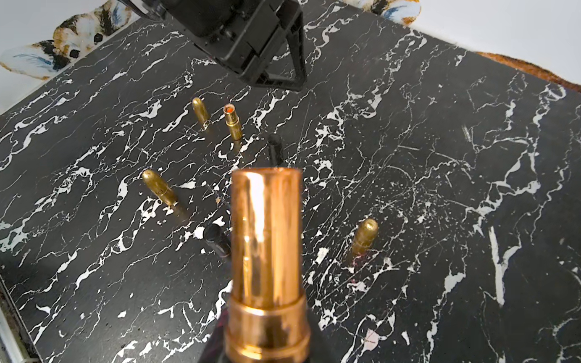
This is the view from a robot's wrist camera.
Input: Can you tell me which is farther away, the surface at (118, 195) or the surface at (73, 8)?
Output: the surface at (73, 8)
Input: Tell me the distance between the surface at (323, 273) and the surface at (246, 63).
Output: 9.4 inches
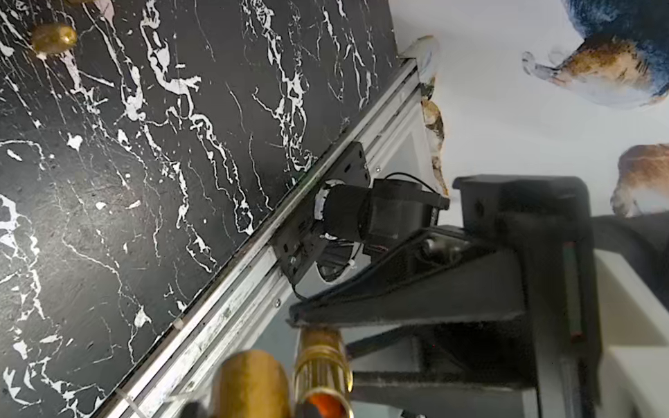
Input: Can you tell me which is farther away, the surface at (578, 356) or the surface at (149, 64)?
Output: the surface at (149, 64)
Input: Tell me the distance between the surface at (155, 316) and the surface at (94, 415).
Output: 3.4 inches
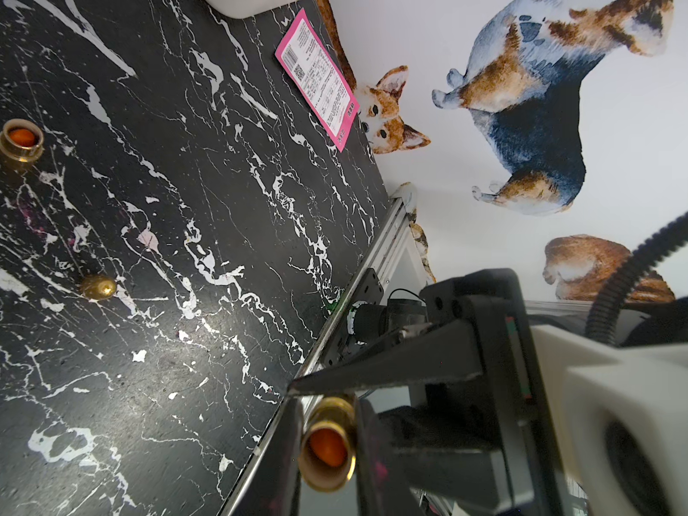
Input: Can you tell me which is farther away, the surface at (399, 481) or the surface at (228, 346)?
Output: the surface at (228, 346)
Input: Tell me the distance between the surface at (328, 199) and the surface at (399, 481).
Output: 16.7 inches
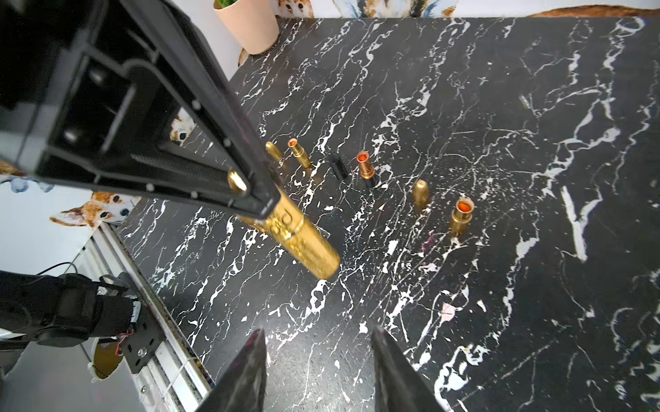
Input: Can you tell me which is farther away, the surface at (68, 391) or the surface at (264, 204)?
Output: the surface at (68, 391)
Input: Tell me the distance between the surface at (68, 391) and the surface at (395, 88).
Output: 31.1 inches
